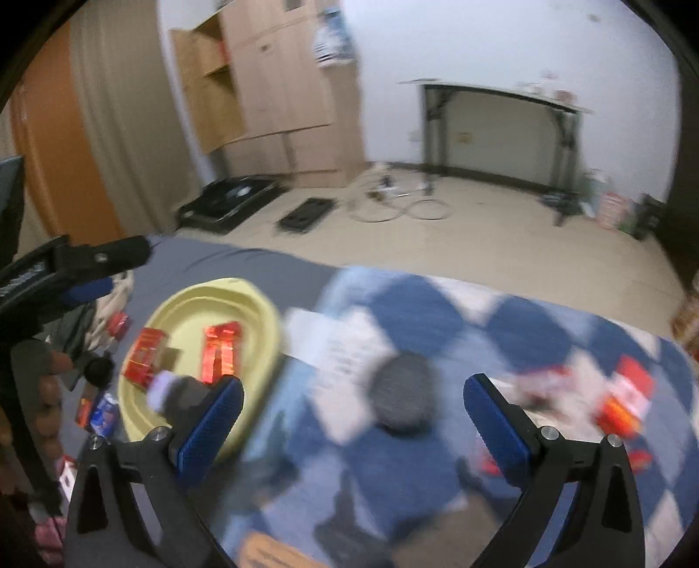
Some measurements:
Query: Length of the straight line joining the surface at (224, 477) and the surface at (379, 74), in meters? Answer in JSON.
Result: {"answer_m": 2.065}
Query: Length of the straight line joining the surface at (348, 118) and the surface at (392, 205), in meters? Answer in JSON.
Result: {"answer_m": 0.716}
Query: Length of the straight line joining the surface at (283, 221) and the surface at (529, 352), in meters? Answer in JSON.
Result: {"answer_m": 1.361}
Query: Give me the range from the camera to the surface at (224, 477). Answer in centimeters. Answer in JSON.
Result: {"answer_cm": 22.0}
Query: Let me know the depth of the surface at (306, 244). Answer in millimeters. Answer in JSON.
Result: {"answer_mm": 1280}
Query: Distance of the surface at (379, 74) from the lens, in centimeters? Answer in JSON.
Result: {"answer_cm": 134.2}
